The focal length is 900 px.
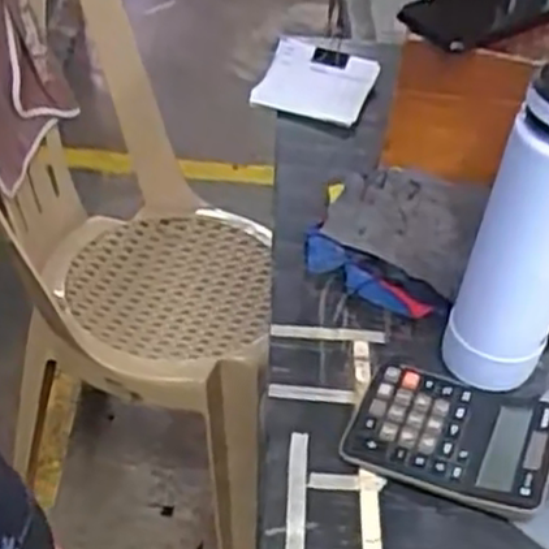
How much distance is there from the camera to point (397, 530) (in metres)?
0.600

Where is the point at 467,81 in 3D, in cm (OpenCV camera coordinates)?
(17.0, -16.7, 82.2)

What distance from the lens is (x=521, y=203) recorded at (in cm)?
61.6

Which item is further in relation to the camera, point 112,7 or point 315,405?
point 112,7

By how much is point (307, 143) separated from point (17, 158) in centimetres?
50.0

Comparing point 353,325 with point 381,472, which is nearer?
point 381,472

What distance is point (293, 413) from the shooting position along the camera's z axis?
67.6 centimetres

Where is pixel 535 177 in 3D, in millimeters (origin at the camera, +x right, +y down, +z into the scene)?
(167, -61, 590)

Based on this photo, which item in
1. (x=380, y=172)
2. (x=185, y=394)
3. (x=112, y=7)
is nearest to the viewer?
(x=380, y=172)

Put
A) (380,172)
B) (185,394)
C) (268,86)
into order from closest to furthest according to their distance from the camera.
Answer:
(380,172) → (268,86) → (185,394)

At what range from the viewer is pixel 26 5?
1.219 m

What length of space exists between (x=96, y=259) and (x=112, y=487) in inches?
18.44

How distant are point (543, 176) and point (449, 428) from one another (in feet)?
0.621

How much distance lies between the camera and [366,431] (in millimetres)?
648

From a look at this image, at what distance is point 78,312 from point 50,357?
0.076m

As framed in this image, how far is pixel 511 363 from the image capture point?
2.245 feet

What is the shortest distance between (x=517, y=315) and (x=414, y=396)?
102 mm

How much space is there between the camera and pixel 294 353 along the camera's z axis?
2.390 feet

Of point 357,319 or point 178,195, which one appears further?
point 178,195

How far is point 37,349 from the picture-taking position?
4.045 feet

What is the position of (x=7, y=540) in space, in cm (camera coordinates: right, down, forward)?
(-10.5, 10.4, 34.3)

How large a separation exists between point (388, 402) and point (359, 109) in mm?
411

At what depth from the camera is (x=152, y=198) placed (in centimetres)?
146.0
